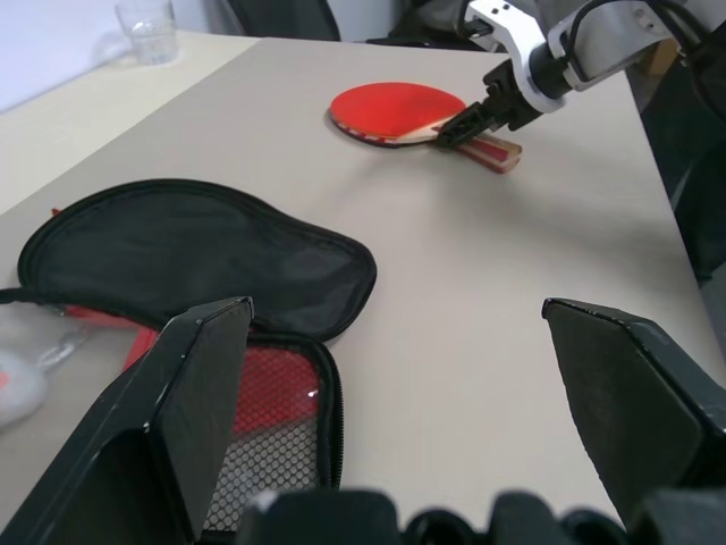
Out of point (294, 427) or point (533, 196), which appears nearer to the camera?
point (294, 427)

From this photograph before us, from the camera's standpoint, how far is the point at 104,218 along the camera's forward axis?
14.44 inches

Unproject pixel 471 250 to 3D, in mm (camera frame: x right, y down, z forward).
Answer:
(85, -19, 352)

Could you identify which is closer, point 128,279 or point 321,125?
point 128,279

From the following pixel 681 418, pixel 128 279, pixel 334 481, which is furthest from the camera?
pixel 128 279

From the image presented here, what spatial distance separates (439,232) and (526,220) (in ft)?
0.252

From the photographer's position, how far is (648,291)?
1.047 ft

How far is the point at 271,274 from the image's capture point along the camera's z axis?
0.326m

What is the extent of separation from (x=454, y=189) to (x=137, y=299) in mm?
280

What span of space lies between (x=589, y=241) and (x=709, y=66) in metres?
0.137

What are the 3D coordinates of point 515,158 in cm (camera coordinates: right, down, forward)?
(14.9, -11.4, 43.4)

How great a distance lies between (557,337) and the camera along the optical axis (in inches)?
3.88

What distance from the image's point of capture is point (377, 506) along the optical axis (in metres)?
0.051

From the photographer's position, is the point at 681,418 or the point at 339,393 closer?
the point at 681,418

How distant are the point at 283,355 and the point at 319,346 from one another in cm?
2.2

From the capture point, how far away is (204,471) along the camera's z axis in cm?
7.1

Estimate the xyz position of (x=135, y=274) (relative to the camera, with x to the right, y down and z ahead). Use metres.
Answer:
(-0.162, -0.001, 0.319)

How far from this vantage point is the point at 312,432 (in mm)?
235

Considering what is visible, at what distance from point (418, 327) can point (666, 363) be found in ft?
0.762

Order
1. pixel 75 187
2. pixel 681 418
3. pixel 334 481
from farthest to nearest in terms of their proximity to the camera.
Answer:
1. pixel 75 187
2. pixel 334 481
3. pixel 681 418

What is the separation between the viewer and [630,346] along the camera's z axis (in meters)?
0.072

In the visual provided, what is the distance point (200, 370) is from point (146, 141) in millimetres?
494

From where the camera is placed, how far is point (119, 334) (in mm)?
285
